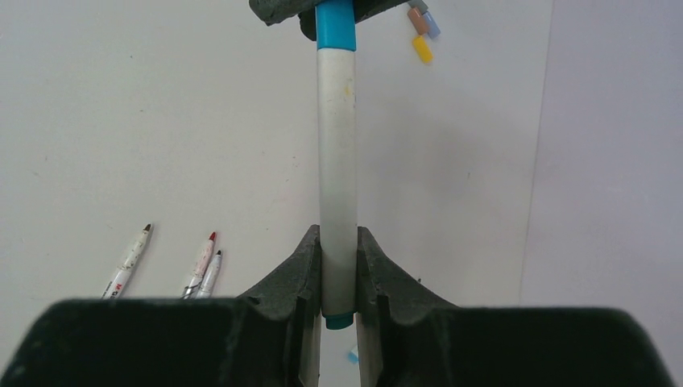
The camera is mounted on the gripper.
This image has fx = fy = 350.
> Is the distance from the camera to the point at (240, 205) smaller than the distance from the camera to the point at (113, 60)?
No
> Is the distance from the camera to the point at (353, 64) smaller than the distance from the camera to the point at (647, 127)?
Yes
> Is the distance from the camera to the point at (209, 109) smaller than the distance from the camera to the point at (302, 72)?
Yes
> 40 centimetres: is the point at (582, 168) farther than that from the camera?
Yes
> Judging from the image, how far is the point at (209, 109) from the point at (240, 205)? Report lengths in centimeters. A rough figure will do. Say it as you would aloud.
Eight centimetres
